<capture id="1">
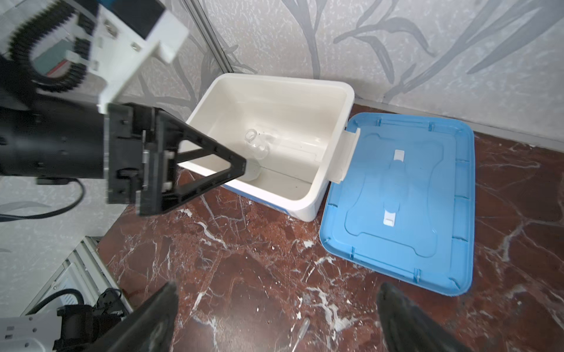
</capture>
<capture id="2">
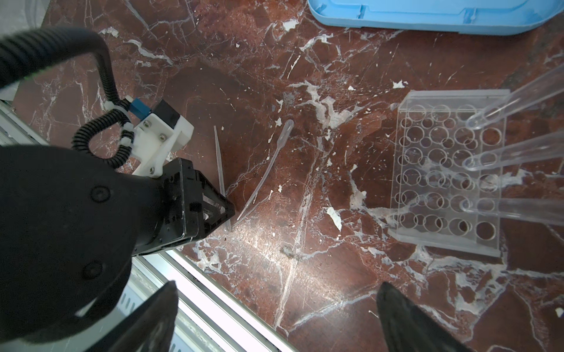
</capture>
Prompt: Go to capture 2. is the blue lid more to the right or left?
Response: right

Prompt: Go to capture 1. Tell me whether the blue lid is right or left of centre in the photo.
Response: right

